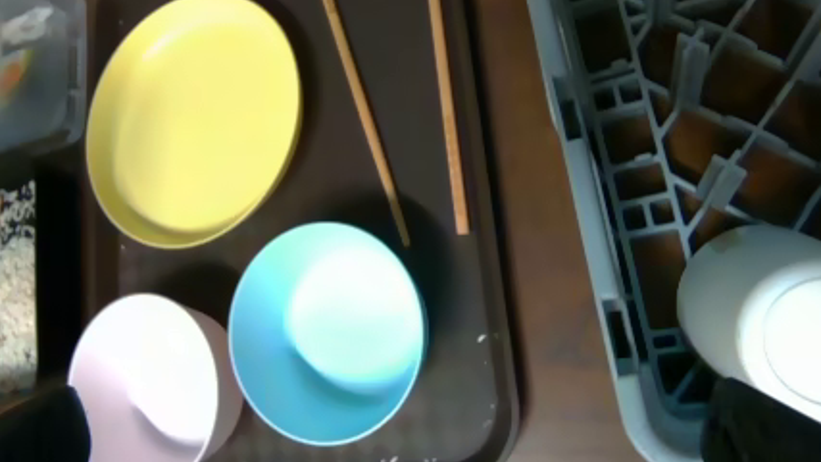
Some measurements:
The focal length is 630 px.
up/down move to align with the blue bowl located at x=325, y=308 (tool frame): Down: 0.144m
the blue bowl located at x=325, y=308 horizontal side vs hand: Left
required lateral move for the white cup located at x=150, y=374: Left
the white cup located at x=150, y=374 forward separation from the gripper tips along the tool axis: 0.267m
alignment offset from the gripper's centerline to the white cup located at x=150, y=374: Left: 0.160m, down: 0.208m
